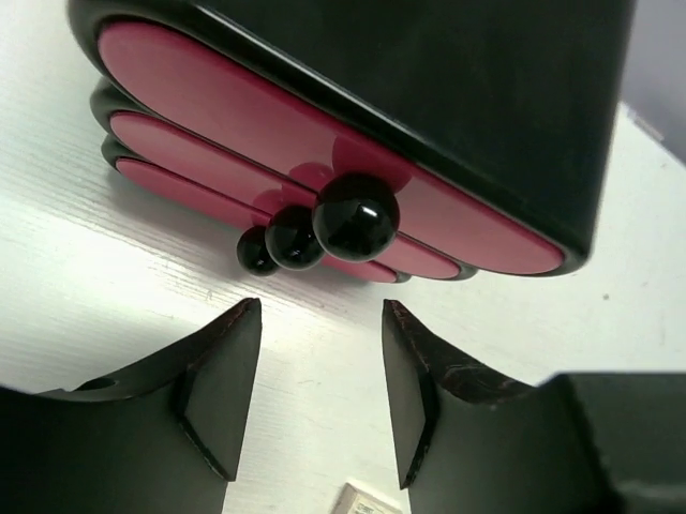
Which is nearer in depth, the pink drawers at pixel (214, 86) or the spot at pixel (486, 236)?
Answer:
The pink drawers at pixel (214, 86)
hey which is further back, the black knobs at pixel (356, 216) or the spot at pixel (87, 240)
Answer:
The spot at pixel (87, 240)
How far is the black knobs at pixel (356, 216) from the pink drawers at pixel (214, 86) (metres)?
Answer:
0.057 metres
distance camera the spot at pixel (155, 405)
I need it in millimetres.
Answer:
64 millimetres
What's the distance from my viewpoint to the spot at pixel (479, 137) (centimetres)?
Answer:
13.3 centimetres
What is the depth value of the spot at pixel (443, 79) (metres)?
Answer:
0.129 metres
